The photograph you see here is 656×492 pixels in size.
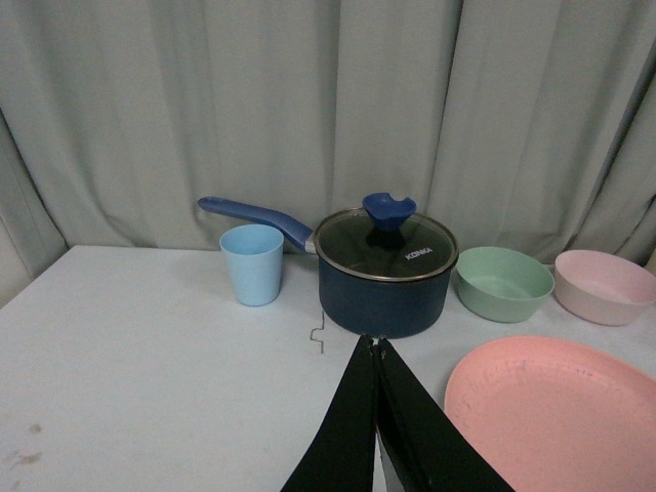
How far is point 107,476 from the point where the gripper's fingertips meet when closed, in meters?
0.340

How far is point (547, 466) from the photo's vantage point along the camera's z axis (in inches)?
13.32

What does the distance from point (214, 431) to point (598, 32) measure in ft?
1.851

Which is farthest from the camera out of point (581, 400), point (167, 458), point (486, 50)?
point (486, 50)

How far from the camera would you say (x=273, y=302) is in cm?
53.0

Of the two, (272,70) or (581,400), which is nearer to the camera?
(581,400)

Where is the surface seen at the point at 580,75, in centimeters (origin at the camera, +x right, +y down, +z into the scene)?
(28.9, -20.2, 46.2)

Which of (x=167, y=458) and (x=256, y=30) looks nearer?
(x=167, y=458)

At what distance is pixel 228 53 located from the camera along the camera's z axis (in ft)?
1.462

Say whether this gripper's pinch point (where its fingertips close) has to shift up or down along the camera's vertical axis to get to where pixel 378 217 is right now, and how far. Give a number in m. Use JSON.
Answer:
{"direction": "up", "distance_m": 0.059}

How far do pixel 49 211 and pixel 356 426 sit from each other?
666mm

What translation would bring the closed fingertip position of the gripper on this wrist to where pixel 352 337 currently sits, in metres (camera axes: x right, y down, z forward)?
(0.020, 0.078, 0.376)

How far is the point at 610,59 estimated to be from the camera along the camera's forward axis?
45.0 centimetres

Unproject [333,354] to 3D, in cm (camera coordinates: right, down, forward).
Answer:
(0.7, 11.3, 45.4)

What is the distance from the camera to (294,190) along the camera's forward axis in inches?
21.48

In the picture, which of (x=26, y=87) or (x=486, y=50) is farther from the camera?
(x=26, y=87)

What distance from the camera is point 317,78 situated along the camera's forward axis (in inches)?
18.29

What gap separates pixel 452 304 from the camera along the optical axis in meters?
0.533

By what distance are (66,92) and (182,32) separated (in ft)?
0.549

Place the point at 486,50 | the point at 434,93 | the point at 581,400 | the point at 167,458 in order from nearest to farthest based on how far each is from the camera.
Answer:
the point at 167,458, the point at 581,400, the point at 486,50, the point at 434,93

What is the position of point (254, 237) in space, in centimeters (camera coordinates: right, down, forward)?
(-9.4, -1.9, 52.8)

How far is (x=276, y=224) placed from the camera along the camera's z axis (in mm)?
519

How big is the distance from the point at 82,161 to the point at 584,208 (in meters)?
0.676

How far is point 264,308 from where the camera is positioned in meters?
0.520

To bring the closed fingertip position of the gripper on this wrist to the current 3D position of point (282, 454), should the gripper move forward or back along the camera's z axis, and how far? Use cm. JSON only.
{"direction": "forward", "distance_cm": 24.7}

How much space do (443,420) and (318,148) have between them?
470 millimetres

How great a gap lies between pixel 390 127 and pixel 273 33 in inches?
6.58
